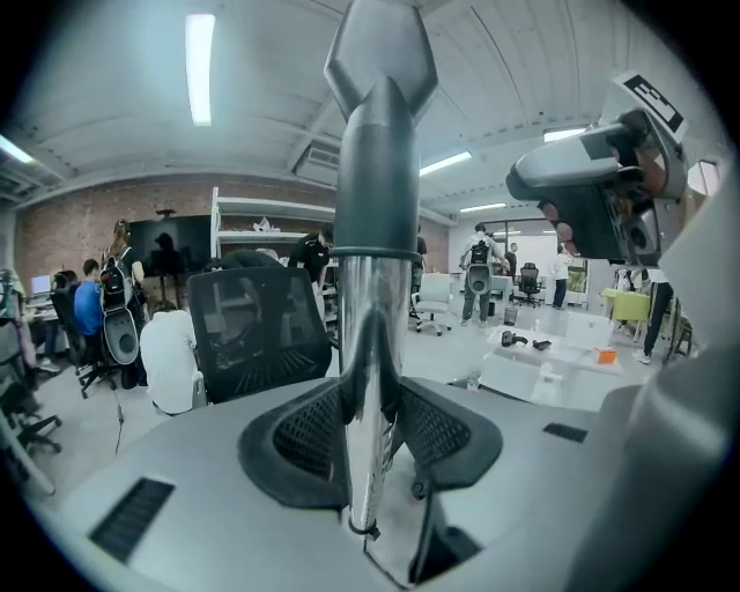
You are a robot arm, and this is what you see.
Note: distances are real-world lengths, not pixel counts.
Quick check: how far is point (485,213) from point (429,202)?
2.21 m.

What's the distance from my viewpoint to point (485,213)?
5.11 m.

please estimate depth for point (429,202)
4.80 m.

I need the actual distance from point (430,283) to point (260,384), not the on-screen one.
2.81 m.

Does point (430,283) appear deeper in the image than point (448,238)?
Nope.

camera to point (427,199) distance pls
4.66 m.

Calculate the distance from point (316,148) to point (448,238).
5.76 m.

